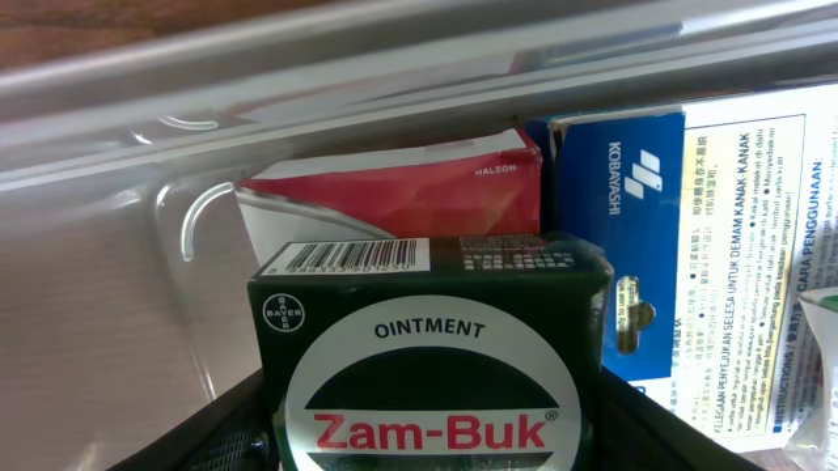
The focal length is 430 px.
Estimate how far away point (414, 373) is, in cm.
7.4
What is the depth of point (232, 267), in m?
0.14
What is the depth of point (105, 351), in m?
0.15
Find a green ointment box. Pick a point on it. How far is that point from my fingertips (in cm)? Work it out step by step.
Where the fingertips would meet: pixel (417, 386), depth ≈ 9.5 cm
Green ointment box: pixel (428, 335), depth ≈ 7.2 cm
Forward = object depth − fingertip depth = 7.2 − 9.5 = -2.3 cm
Right of the fingertips ≈ 0.2 cm
Down from the fingertips ≈ -1.7 cm
Distance = √(forward² + right² + down²) = √((-2.3)² + 0.2² + (-1.7)²) = 2.9 cm
